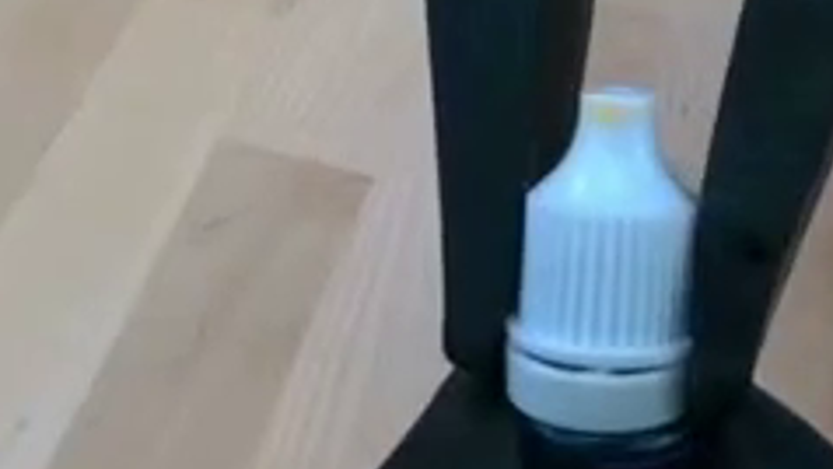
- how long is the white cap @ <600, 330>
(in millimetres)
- Around 27 millimetres.
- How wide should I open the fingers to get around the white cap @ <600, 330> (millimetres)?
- Around 13 millimetres.
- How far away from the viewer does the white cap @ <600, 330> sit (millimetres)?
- Around 86 millimetres.
